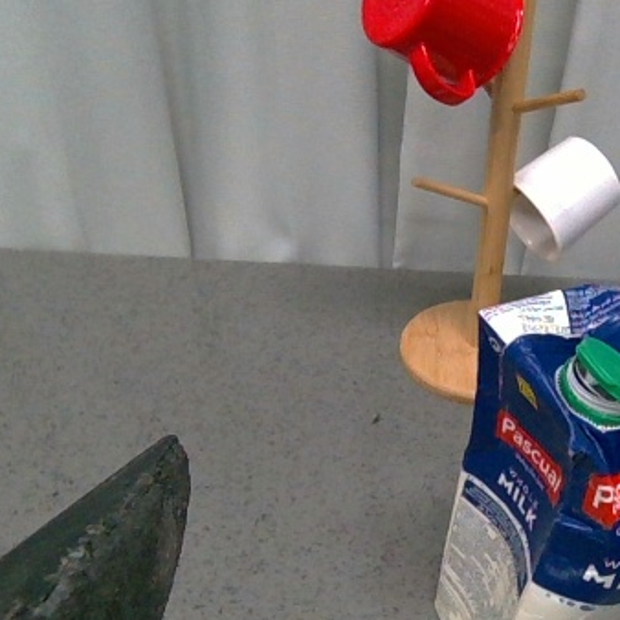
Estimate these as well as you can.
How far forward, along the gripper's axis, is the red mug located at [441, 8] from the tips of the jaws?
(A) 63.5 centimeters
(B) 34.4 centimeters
(B)
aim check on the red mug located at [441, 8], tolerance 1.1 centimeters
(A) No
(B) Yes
(A)
